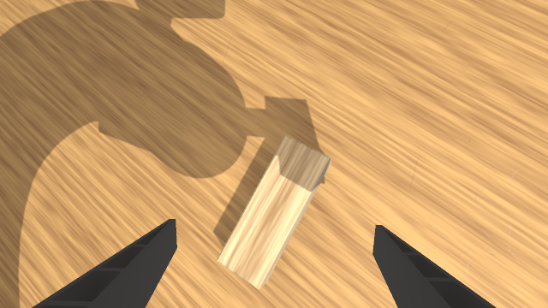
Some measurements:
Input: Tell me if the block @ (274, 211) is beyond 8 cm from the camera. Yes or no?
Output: yes
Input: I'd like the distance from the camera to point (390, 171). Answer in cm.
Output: 21.7
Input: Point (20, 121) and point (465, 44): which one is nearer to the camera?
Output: point (465, 44)
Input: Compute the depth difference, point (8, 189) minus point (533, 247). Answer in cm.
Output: 9.7
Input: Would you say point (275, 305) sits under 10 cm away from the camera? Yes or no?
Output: no
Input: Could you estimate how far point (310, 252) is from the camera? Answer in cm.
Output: 21.9
